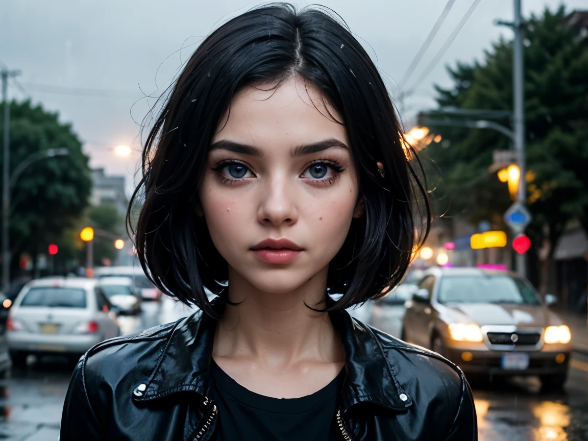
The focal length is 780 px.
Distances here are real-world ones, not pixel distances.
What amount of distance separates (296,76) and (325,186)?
0.83 feet

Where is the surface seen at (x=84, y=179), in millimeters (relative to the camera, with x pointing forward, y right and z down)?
(43061, -11701, -2267)

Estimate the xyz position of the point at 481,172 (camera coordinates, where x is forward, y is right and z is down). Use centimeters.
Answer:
(2866, 685, -175)

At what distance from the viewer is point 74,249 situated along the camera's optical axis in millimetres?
49588

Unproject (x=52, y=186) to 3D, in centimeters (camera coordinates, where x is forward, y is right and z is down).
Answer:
(4137, -1298, -182)

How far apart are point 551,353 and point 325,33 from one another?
9167 millimetres

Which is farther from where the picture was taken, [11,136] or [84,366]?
[11,136]

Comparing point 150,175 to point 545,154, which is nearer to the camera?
point 150,175

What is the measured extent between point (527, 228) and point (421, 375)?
28083 mm

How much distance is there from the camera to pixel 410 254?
2039 millimetres

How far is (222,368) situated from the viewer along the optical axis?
6.14 ft

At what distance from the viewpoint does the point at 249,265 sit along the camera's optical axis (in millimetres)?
1666

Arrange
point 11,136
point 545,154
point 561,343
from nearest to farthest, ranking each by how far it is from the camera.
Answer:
point 561,343 → point 545,154 → point 11,136

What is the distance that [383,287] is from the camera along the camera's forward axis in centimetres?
207

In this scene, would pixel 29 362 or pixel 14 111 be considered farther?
pixel 14 111

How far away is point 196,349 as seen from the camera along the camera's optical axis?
6.02 feet

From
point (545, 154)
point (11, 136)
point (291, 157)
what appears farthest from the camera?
point (11, 136)

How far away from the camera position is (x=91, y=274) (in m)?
36.9

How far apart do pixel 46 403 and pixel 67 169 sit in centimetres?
3457

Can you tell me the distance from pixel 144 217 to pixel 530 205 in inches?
1084

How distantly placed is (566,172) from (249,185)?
26.3 m

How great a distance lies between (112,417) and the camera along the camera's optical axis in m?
1.70

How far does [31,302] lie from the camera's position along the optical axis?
13.8 metres
